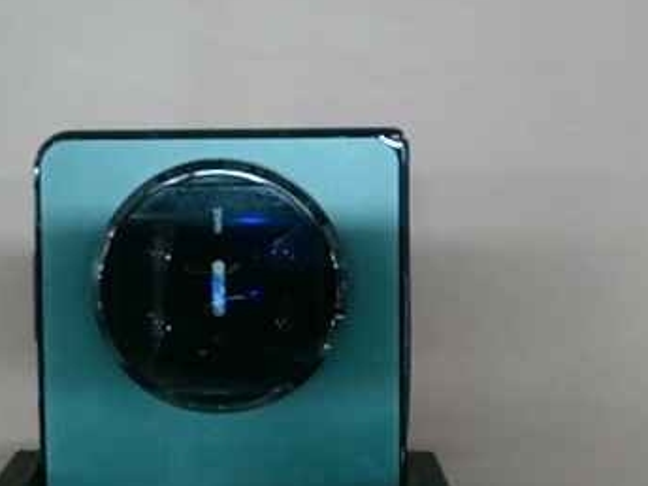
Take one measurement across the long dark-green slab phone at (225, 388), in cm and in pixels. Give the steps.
Physical size: about 6.9 cm
Opposite edges: (40, 388), (405, 388)
Size in the image = 405 - 40 = 365 px
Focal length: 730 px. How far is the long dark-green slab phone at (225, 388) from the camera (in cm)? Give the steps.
Depth = focal length * physical size / size in the image = 730 * 6.9 / 365 = 13.8 cm
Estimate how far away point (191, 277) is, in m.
0.131
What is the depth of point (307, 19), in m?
0.198
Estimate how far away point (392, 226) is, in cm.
13.6
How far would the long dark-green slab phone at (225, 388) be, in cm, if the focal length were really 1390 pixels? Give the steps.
Depth = focal length * physical size / size in the image = 1390 * 6.9 / 365 = 26.3 cm
